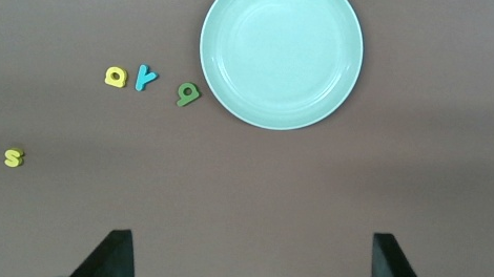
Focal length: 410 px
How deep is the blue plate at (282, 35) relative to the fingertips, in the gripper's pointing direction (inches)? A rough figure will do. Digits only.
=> 14
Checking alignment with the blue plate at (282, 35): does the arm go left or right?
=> right
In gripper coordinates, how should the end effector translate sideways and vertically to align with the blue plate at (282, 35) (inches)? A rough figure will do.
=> 1 to the right, 4 up
